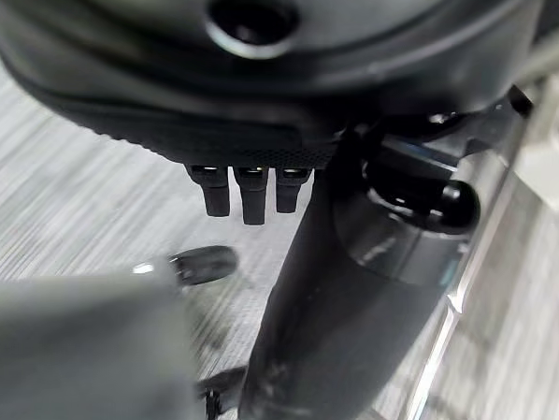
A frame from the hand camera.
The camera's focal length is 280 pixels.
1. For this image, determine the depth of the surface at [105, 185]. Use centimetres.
57.9
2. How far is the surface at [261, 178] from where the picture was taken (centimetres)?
12.9
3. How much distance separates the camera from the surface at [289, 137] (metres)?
0.066
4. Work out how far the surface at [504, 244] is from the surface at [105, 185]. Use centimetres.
101.9
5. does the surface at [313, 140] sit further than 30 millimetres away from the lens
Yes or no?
yes
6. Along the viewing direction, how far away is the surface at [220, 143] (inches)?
2.9
